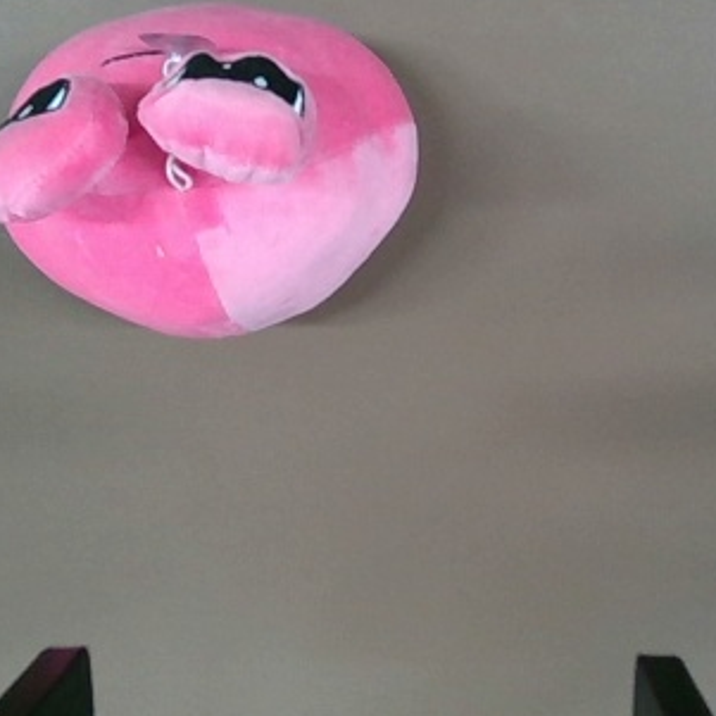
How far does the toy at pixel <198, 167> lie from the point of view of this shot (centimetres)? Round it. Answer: Approximately 31 cm
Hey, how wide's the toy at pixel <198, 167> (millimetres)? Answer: Approximately 151 mm
